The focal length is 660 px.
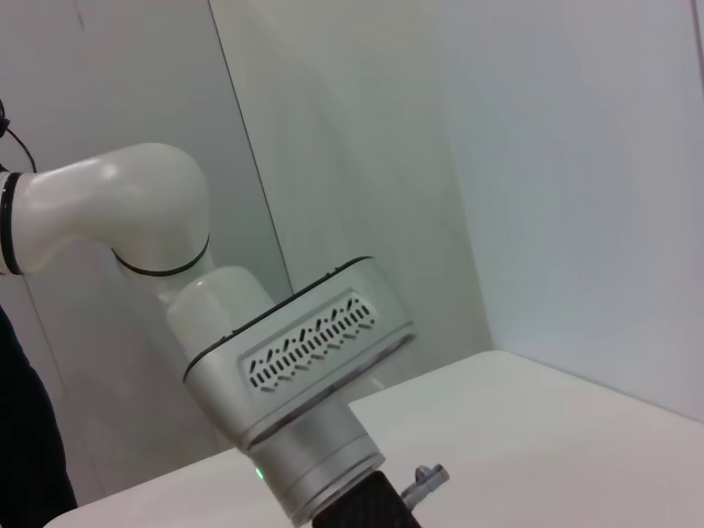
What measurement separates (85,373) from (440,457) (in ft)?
4.873

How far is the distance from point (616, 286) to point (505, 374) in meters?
0.203

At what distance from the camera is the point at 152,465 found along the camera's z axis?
1969mm

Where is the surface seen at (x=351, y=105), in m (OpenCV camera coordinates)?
(-0.016, -0.337, 1.394)

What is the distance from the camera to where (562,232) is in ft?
2.305

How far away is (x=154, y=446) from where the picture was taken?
196.2 centimetres

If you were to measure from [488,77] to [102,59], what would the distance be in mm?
1450

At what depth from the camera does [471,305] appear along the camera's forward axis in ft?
3.901

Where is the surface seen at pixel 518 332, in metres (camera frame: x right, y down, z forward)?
(0.200, 0.084, 0.838)

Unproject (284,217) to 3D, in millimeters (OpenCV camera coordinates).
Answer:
(-227, -149, 2018)

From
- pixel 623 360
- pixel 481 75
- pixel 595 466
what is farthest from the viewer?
pixel 481 75

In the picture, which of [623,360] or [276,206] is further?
[276,206]

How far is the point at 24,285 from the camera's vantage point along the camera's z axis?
179.4cm

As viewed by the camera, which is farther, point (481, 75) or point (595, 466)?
point (481, 75)

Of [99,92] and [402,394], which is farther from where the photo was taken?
[99,92]

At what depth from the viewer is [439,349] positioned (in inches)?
53.05

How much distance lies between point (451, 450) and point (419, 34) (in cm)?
71.3

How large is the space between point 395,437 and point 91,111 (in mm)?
1515

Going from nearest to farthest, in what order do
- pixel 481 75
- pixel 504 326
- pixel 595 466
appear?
pixel 595 466 → pixel 481 75 → pixel 504 326

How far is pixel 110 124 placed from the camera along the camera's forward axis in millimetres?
1880

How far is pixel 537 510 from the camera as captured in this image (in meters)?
0.537

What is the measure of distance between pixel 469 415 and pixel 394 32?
722mm

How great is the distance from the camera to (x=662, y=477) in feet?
1.777
